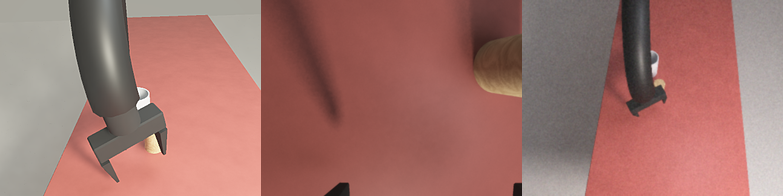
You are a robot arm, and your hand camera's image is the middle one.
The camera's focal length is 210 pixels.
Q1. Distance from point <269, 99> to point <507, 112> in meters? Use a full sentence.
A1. A string stretched from point <507, 112> to point <269, 99> would measure 0.182m.

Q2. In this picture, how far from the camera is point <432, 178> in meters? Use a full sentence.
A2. From where the picture was taken, point <432, 178> is about 0.169m away.

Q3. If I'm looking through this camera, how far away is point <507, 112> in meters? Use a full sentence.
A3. Measured from the camera, point <507, 112> is 0.172m away.

